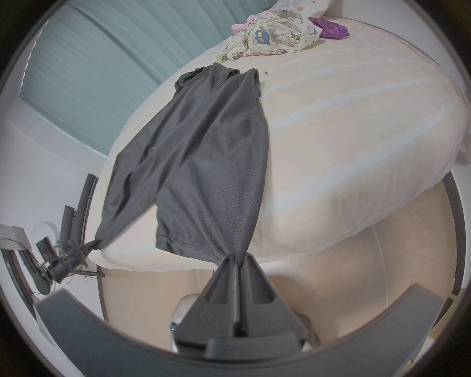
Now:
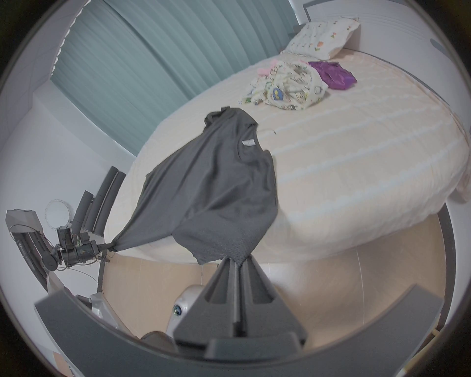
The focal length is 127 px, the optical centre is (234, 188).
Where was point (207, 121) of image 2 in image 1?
[178, 85]
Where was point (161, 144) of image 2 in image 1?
[129, 133]
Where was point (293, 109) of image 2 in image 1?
[284, 52]
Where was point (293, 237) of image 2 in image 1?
[343, 215]
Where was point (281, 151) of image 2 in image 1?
[283, 86]
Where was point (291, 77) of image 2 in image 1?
[276, 20]
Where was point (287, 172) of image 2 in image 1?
[303, 107]
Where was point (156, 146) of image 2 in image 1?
[125, 137]
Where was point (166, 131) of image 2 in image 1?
[135, 119]
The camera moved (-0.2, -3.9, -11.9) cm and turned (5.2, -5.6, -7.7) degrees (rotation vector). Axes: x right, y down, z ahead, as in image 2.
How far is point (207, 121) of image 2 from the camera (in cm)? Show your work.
In image 1: (178, 85)
Lens distortion: too large to triangulate
Depth by eye ≈ 50.6 cm
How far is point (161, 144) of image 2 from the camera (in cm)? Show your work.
In image 1: (129, 133)
Lens distortion: too large to triangulate
Depth by eye ≈ 78.1 cm
